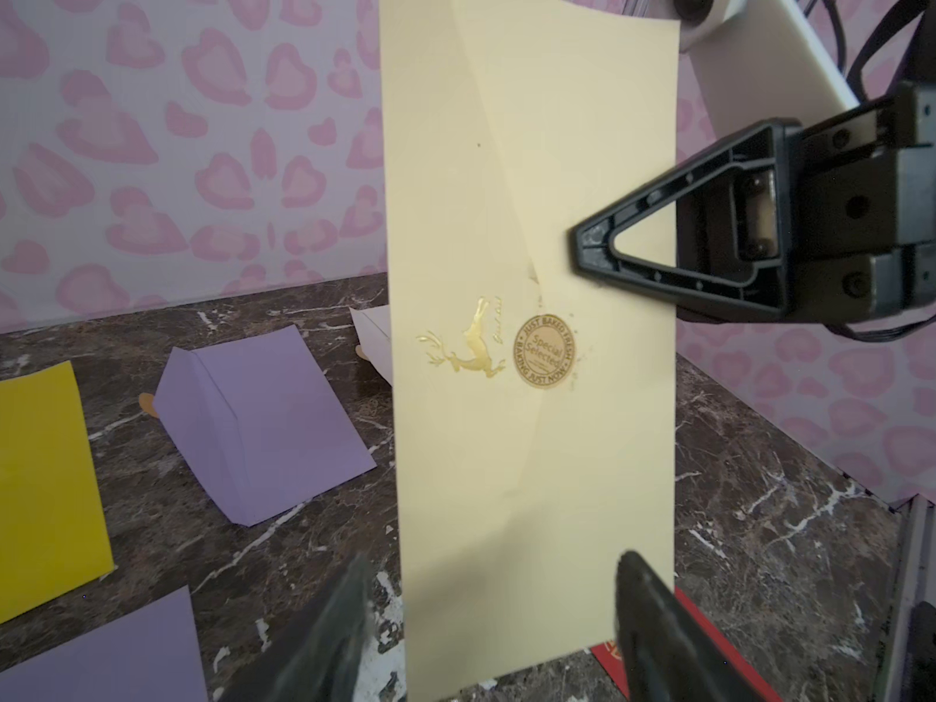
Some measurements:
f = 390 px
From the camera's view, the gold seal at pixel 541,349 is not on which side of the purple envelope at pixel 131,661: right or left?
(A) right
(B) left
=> B
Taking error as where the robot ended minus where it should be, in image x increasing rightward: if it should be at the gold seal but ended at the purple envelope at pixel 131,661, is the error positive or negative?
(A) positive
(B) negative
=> B
